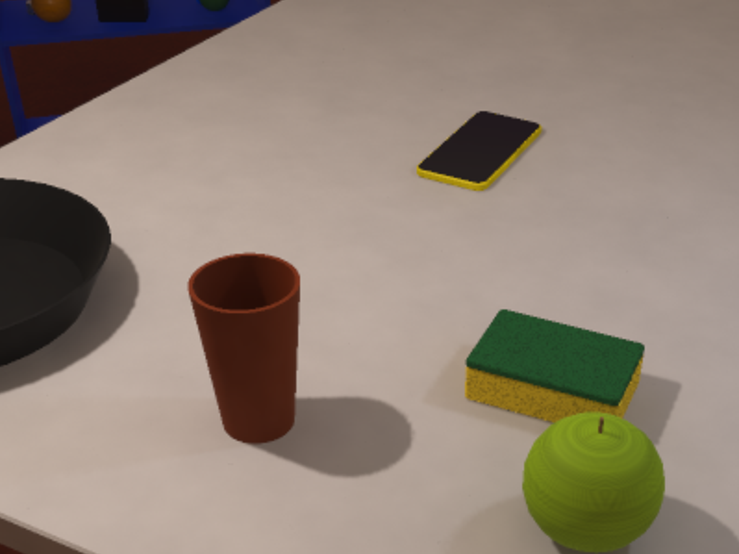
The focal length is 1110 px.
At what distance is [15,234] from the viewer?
0.960m

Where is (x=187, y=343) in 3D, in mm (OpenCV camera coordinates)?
(-133, 50, 838)

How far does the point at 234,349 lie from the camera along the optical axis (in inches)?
27.18

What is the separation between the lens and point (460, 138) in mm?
1108

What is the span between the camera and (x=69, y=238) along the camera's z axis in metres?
0.936

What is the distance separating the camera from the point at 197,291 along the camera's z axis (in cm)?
70.9

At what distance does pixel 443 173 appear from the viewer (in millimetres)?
1045

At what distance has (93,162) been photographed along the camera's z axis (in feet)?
3.565

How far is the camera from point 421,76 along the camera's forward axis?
125.7 cm

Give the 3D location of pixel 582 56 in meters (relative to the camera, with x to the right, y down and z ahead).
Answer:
(0.249, -0.256, 1.307)

